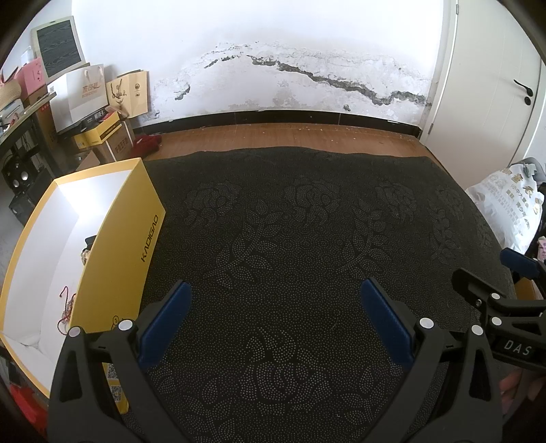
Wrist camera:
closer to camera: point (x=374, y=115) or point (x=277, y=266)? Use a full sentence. Of point (x=277, y=266) and point (x=374, y=115), the one nearer the lens is point (x=277, y=266).
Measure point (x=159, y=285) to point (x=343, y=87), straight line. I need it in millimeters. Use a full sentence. Point (x=159, y=285) and point (x=343, y=87) sit about 1623 millimetres from each other.
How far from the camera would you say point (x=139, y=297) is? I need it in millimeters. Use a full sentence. Relative to the camera, point (x=139, y=297) sits at a depth of 211 millimetres.
